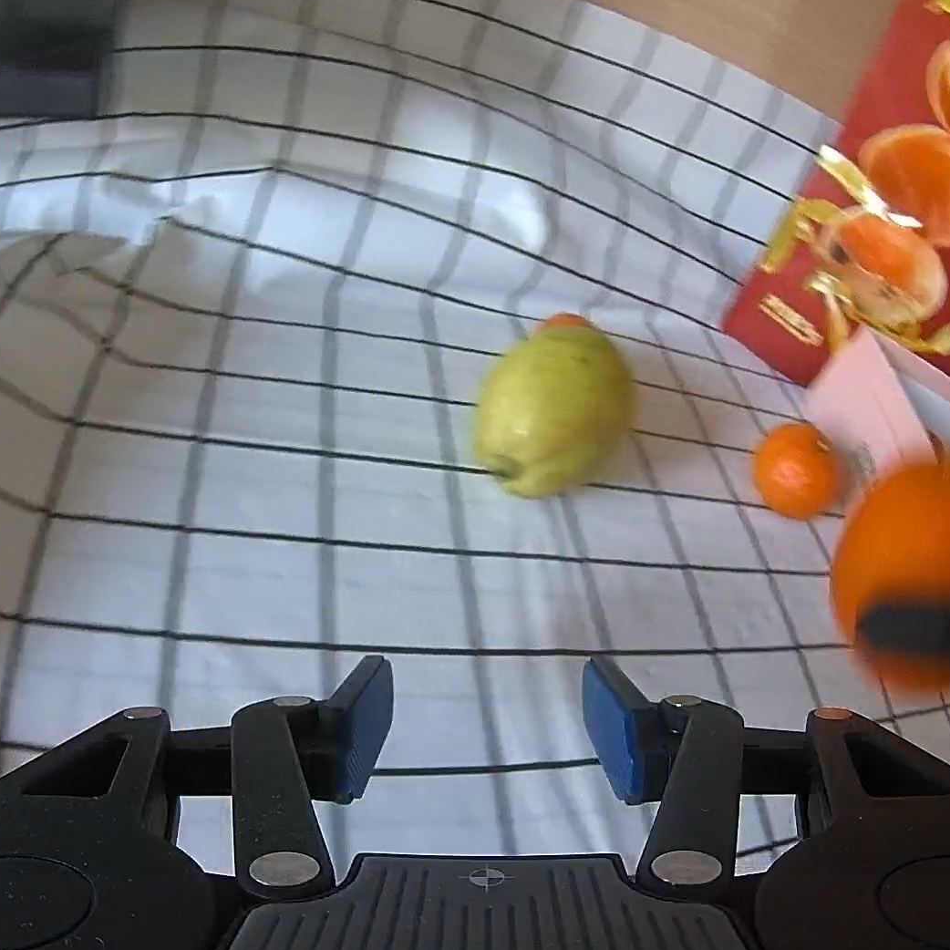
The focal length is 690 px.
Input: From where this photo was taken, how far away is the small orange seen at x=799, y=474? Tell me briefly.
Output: From the viewpoint of this photo, the small orange seen at x=799, y=474 is 0.289 m away.
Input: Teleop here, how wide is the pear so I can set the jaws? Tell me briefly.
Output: Measured across, the pear comes to 0.064 m.
